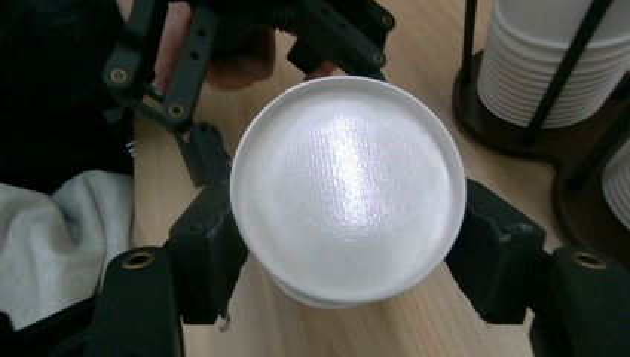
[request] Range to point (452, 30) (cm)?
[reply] About 29.0cm from the camera.
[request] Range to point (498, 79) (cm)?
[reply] About 20.0cm from the camera.
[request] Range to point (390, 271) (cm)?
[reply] About 7.3cm from the camera.
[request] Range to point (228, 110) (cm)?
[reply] About 31.4cm from the camera.
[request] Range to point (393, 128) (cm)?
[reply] About 8.2cm from the camera.
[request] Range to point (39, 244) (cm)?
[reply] About 23.9cm from the camera.
